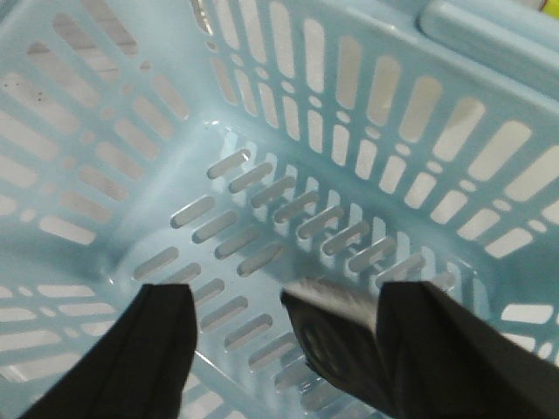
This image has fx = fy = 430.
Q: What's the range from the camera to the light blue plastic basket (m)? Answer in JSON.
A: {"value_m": 0.339}
